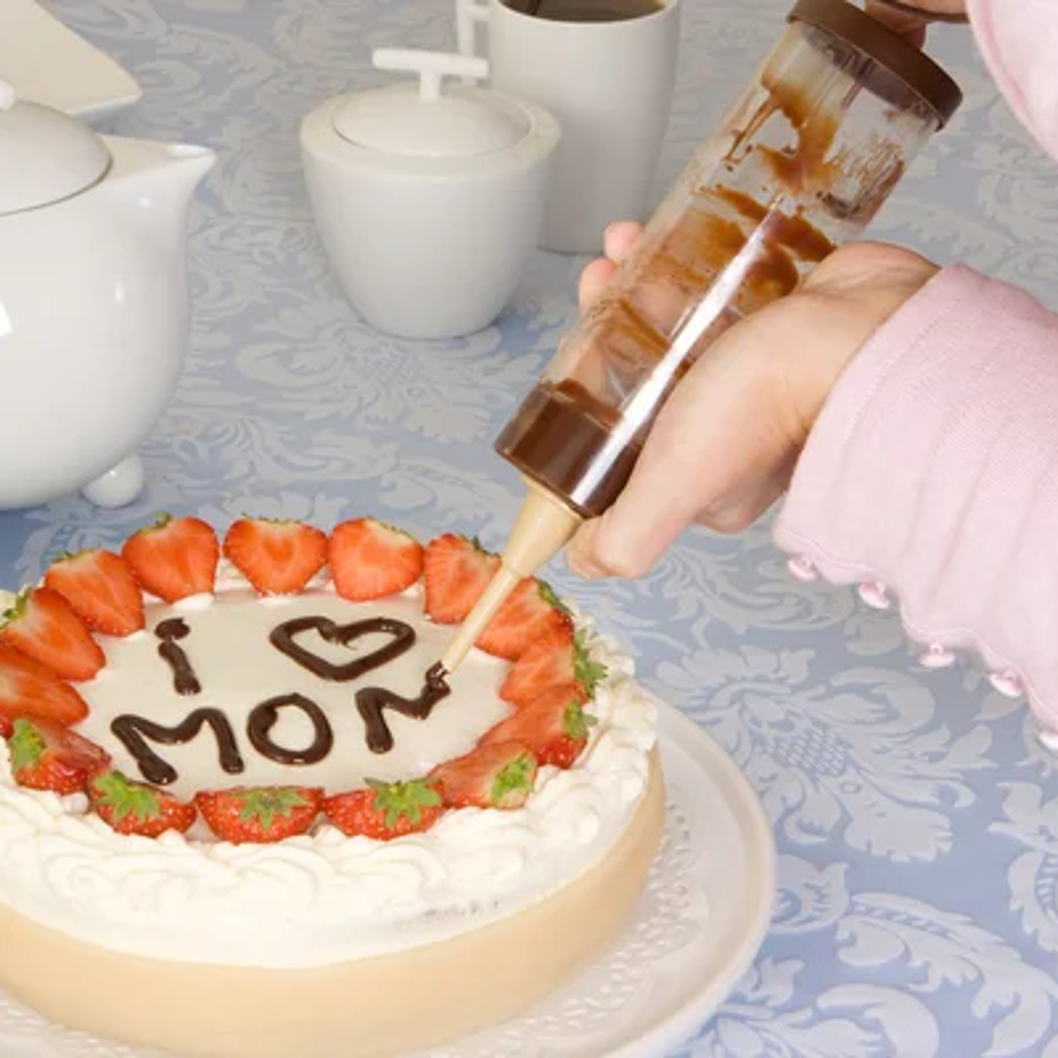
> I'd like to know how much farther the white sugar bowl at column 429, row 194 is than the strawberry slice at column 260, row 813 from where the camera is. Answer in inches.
13.3 inches
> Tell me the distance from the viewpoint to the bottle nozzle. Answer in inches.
35.6 inches
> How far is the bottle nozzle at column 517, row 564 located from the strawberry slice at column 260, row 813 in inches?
4.0 inches
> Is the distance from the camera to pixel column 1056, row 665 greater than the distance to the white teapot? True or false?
false
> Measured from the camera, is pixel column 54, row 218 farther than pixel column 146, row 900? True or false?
true
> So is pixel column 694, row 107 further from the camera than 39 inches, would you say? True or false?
true
